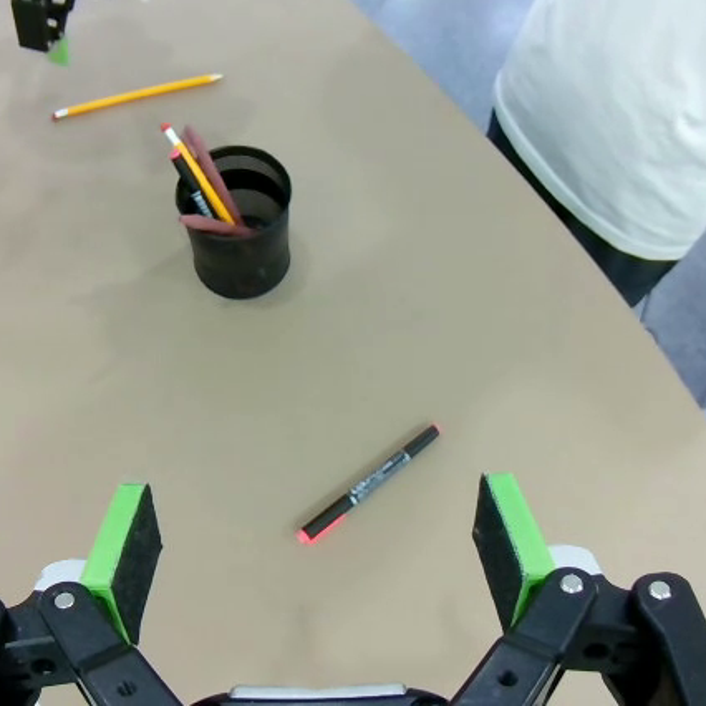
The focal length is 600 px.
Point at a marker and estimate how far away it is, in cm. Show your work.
Location: (333, 514)
Edges: (301, 541), (438, 429)
Span in pixels = √((438 − 301)² + (541 − 429)²) = 177 px
Real span ≈ 13.3 cm
Depth = focal length × real span / span in pixels = 600 × 13.3 / 177 = 45.1 cm
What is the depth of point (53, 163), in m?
0.54
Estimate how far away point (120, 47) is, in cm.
60.8
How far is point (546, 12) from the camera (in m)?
0.60
